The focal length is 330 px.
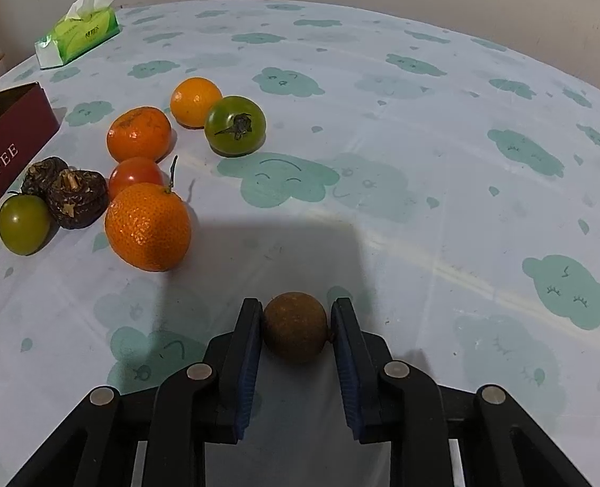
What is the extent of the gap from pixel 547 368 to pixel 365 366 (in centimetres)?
10.2

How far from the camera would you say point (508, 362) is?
112mm

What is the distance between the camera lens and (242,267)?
14.4cm

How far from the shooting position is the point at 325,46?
12.21 inches

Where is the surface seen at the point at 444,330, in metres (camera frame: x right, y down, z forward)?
(0.060, 0.037, 0.124)

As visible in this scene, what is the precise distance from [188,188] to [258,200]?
0.04 m

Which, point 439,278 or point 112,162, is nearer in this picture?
point 439,278

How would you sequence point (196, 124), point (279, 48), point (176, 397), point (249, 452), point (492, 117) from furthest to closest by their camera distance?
1. point (279, 48)
2. point (492, 117)
3. point (196, 124)
4. point (249, 452)
5. point (176, 397)

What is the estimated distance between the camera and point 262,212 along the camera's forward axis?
0.16 meters

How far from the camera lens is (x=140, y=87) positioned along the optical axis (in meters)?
0.26

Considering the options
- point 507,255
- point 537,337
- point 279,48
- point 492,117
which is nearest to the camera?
point 537,337

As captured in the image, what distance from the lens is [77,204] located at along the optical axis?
14.6 cm

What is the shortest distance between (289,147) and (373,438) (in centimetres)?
16.9

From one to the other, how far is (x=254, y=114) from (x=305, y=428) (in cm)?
15.8

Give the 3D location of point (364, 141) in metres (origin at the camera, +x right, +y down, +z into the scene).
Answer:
(0.042, -0.066, 0.200)

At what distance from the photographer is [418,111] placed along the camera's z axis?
226mm

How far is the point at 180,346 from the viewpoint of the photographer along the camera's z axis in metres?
0.12

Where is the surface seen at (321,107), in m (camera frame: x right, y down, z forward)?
(0.016, -0.100, 0.225)

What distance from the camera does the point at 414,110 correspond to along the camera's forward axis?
22.6cm

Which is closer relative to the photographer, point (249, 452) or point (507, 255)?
point (249, 452)

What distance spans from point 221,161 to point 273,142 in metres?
0.04

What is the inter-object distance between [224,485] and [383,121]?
0.23 metres

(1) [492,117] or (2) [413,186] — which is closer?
(2) [413,186]
